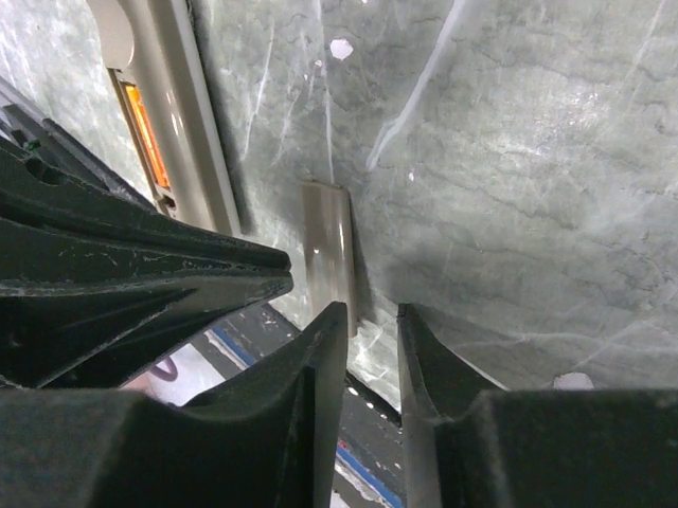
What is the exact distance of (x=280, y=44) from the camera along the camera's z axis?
0.452 ft

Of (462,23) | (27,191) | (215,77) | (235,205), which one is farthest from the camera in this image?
(235,205)

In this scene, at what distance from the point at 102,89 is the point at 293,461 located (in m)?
0.263

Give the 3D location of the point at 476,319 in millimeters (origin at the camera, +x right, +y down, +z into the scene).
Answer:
(39, 19, 128)

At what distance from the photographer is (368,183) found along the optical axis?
13.6 cm

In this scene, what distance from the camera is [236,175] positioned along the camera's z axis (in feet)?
0.646

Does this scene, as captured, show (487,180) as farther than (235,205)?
No

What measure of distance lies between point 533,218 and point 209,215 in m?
0.138

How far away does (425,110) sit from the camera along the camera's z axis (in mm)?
108

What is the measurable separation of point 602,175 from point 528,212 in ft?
0.062

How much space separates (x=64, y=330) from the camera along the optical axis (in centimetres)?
13.8

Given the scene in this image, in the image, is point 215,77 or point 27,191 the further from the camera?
point 215,77

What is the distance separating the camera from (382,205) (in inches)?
5.36

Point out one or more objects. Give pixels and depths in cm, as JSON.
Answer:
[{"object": "remote control", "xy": [177, 118], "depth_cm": 17.5}, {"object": "cover plate", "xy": [328, 249], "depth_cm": 16.1}, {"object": "batteries", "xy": [143, 129], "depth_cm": 19.5}]

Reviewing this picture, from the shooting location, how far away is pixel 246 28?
146 mm

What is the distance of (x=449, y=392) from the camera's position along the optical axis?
0.074 m

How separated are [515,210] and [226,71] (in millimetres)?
116

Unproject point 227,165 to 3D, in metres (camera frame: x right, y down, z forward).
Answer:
(-0.046, -0.037, 0.199)
